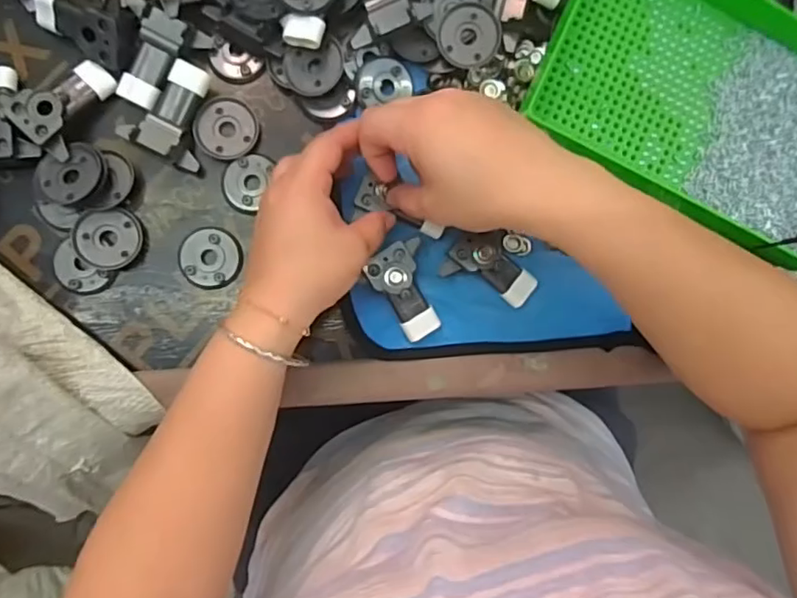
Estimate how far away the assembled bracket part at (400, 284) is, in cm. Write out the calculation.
Edge pixels: (389, 245), (413, 343)
True span ≈ 6.9 cm
Apparent span = √((413 − 389)² + (343 − 245)²) = 101 px
Focal length ≈ 580 px
Distance from the camera = focal length × true span / apparent span = 580 × 6.9 / 101 = 39.6 cm
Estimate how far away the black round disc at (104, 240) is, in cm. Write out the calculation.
Edge pixels: (71, 237), (145, 237)
True span ≈ 4.9 cm
Apparent span = 145 − 71 = 74 px
Distance from the camera = focal length × true span / apparent span = 580 × 4.9 / 74 = 38.4 cm
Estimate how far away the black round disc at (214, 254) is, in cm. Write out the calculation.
Edge pixels: (178, 258), (243, 258)
True span ≈ 4.5 cm
Apparent span = 243 − 178 = 65 px
Distance from the camera = focal length × true span / apparent span = 580 × 4.5 / 65 = 40.2 cm
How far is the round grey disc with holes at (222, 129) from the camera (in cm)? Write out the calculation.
Edge pixels: (192, 129), (260, 129)
True span ≈ 4.7 cm
Apparent span = 260 − 192 = 68 px
Distance from the camera = focal length × true span / apparent span = 580 × 4.7 / 68 = 40.1 cm
